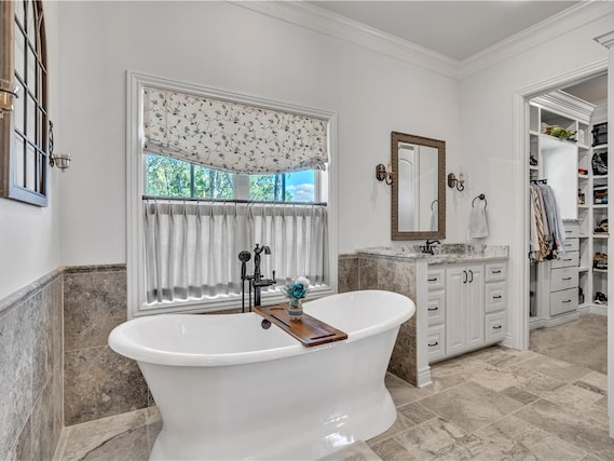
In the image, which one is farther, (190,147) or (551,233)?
(551,233)

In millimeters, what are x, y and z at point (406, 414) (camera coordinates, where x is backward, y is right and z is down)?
(-2171, 647, 1195)

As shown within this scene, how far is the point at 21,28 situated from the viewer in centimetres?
127

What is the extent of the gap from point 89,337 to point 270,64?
2.34m

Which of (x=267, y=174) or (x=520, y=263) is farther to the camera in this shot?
(x=520, y=263)

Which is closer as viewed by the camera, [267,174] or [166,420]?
[166,420]

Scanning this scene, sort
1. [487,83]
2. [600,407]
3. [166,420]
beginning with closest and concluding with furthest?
[166,420] → [600,407] → [487,83]

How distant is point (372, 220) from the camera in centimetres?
318

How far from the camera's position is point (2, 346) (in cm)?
103

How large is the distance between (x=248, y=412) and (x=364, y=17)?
317 centimetres

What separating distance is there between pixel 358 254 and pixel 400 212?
0.69 metres

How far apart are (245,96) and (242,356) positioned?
191cm

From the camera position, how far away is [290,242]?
2789 mm

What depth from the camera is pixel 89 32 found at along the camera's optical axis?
6.86ft

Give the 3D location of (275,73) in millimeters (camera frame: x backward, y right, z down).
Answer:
(-2699, -253, -1268)

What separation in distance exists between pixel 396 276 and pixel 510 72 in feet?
7.90

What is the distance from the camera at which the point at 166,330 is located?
6.53 ft

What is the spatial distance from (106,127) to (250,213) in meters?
1.10

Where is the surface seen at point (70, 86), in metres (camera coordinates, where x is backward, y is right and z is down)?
(-2.05, -1.45, -0.88)

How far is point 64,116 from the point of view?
2038 millimetres

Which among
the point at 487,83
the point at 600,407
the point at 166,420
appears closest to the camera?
the point at 166,420

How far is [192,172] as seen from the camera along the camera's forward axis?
2472 mm

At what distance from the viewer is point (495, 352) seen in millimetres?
3188
